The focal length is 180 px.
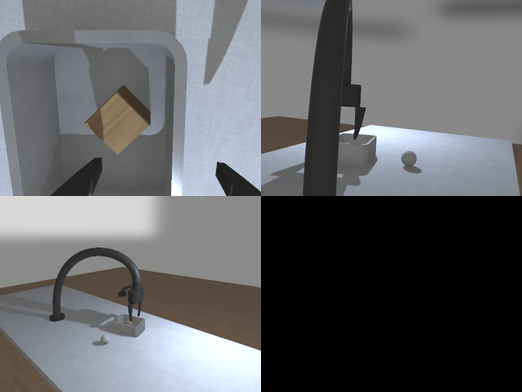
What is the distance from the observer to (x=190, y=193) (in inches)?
7.40

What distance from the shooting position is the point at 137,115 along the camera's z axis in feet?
0.449

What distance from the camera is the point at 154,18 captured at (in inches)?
6.16

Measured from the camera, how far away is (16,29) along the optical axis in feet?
0.570

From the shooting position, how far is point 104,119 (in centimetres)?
14.0

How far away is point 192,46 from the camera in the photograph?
0.157 metres

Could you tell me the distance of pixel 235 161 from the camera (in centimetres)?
17.5

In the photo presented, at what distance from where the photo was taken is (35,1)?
0.166 metres
